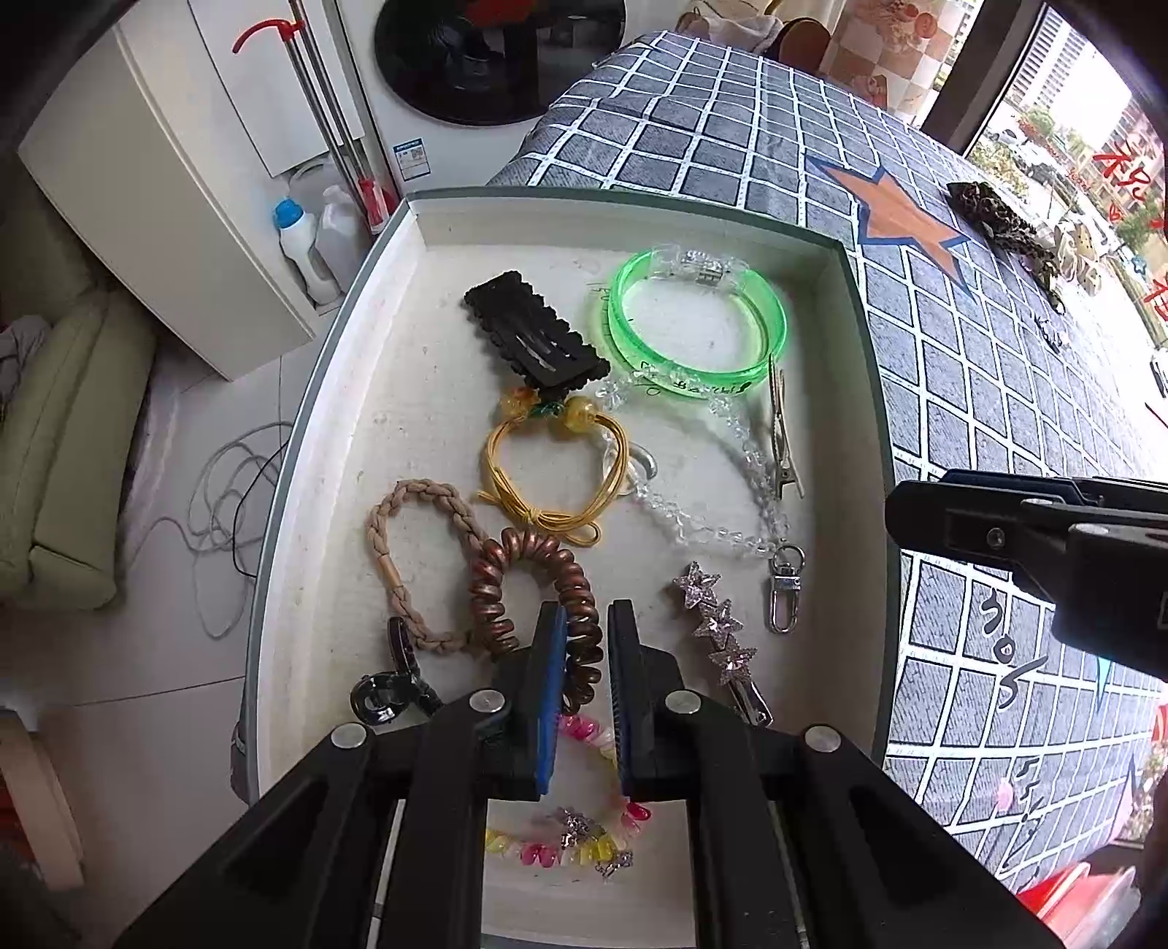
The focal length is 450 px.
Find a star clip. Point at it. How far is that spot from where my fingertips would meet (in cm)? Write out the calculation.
Where the fingertips would meet: pixel (588, 616), depth ≈ 13.1 cm
Star clip: pixel (695, 585), depth ≈ 14.9 cm
Forward = object depth - fingertip depth = 14.9 - 13.1 = 1.8 cm
Right of the fingertips ≈ 3.7 cm
Down from the fingertips ≈ -0.5 cm
Straight-line distance = √(forward² + right² + down²) = √(1.8² + 3.7² + (-0.5)²) = 4.1 cm
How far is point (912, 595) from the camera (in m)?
0.156
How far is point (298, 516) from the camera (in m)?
0.139
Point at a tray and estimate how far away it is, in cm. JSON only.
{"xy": [407, 383], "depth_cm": 17.5}
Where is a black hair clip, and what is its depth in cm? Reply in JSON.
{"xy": [541, 347], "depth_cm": 16.6}
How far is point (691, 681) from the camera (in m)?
0.143
